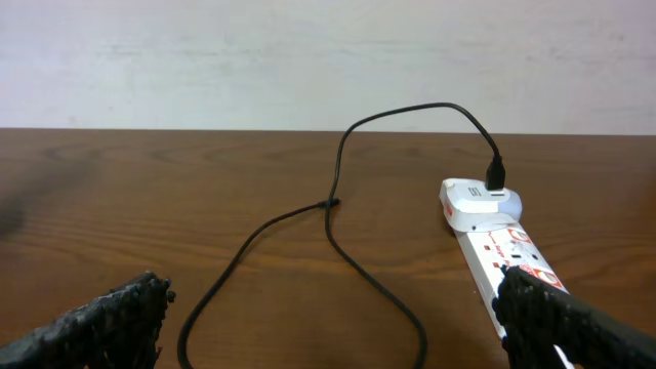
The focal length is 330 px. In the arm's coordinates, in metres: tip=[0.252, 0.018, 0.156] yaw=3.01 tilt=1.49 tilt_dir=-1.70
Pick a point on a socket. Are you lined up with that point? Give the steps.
Socket: pixel (501, 251)
Where the gripper would land if it went straight down: below the image
Offset right in the image ≈ 0.151 m
Offset up in the image ≈ 0.165 m
Image right, in the arm's axes = (cos(yaw), sin(yaw)) = (cos(3.01), sin(3.01)) = (-0.991, 0.131)
Image up, in the arm's axes = (-sin(yaw), cos(yaw)) = (-0.131, -0.991)
Move = offset right × image right + offset up × image up = 0.151 × (-0.991, 0.131) + 0.165 × (-0.131, -0.991) = (-0.171, -0.144) m
New position = tip + move = (0.252, 0.018) + (-0.171, -0.144) = (0.081, -0.126) m
Length of the move = √((-0.171)² + (-0.144)²) = 0.224 m
Lined up (within 0.02 m)? 0.224 ≥ 0.02, so no
